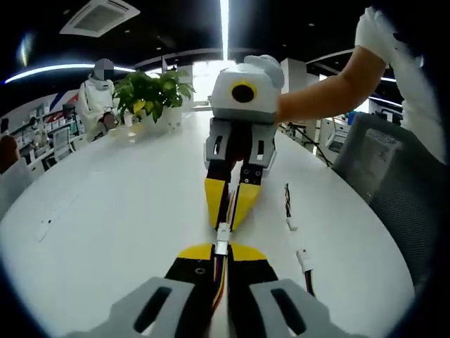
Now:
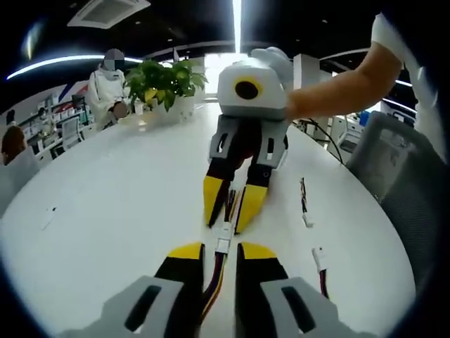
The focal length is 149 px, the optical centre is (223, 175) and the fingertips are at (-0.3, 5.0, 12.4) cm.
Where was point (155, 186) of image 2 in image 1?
[147, 196]
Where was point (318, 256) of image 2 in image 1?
[302, 258]
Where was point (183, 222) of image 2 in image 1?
[179, 228]
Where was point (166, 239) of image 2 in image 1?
[165, 244]
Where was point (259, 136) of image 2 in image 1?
[250, 139]
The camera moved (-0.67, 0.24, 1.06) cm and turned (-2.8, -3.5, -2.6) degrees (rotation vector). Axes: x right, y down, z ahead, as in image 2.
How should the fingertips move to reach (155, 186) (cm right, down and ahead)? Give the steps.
Match in image 1: (147, 196)
Lens distortion: small
Without the rotation = (147, 196) rotated by (2.8, 3.5, 2.6) degrees = (158, 185)
Parallax in x = 158 - 155 = 3 px, too small to triangulate
Estimated depth: about 20.5 cm
Right of the camera: about -10.2 cm
Down from the camera: about 1.7 cm
Offset = (right, down, depth) - fingertips = (-10.2, 1.7, 20.5) - (-0.3, 5.0, 12.4) = (-9.9, -3.3, 8.1) cm
Is that point where the fingertips would close? no
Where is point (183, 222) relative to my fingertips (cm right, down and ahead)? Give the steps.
Match in image 1: (179, 228)
Lens distortion: small
Without the rotation = (179, 228) rotated by (2.8, 3.5, 2.6) degrees = (187, 217)
Parallax in y = 217 - 222 = -5 px, too small to triangulate
Estimated depth: about 15.0 cm
Right of the camera: about -4.3 cm
Down from the camera: about 5.0 cm
Offset = (right, down, depth) - fingertips = (-4.3, 5.0, 15.0) - (-0.3, 5.0, 12.4) = (-4.0, 0.0, 2.6) cm
Is that point where the fingertips would close? no
